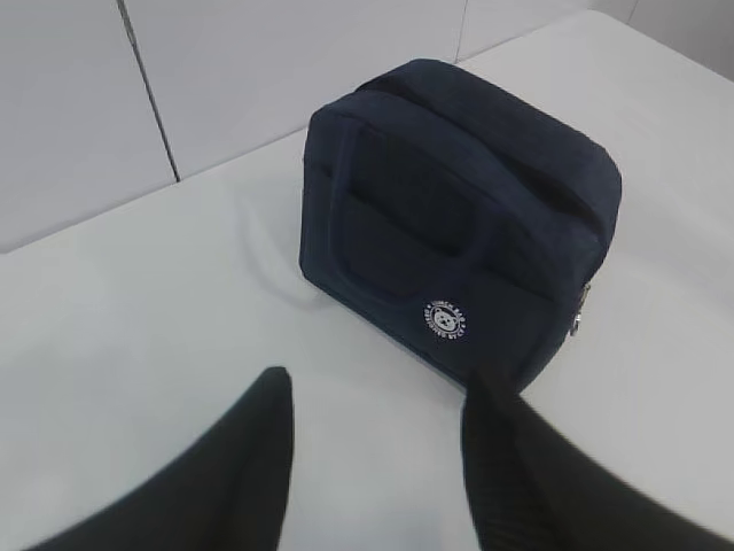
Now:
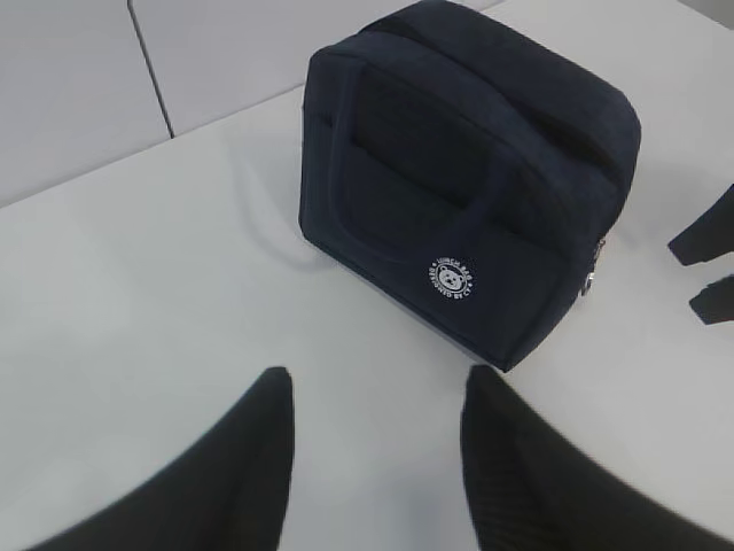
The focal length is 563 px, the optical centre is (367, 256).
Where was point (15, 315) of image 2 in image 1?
[26, 355]
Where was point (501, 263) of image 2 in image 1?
[492, 307]
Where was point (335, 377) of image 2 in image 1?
[335, 415]
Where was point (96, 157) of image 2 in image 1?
[106, 201]
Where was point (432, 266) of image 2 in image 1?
[427, 308]
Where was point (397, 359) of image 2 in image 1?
[394, 398]
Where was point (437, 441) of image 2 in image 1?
[433, 478]
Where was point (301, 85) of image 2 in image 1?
[301, 129]
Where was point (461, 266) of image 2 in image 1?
[455, 309]
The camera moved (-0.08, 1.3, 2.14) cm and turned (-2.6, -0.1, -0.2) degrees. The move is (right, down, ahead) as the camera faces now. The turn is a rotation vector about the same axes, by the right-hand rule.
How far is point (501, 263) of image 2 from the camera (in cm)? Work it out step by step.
Same point in image 1: (492, 307)
Lens distortion: small
With the camera's turn undone = (492, 307) rotated by (2.6, 0.1, 0.2) degrees = (493, 282)
Shift in y = 282 - 263 = 19 px
Pixels from centre = 282 - 256 = 26 px
Depth = (focal length * move down - pixels from centre * move ahead) / shift = (563 * 1.3 - 26 * 2.14) / 19 = (731.9 - 55.64) / 19 = 676.26 / 19 = 35.6 cm
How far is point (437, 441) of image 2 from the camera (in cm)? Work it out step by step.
Same point in image 1: (433, 478)
Lens distortion: small
With the camera's turn undone = (433, 478) rotated by (2.6, 0.1, 0.2) degrees = (432, 449)
Shift in y = 449 - 441 = 8 px, too small to triangulate
Depth: about 40.8 cm
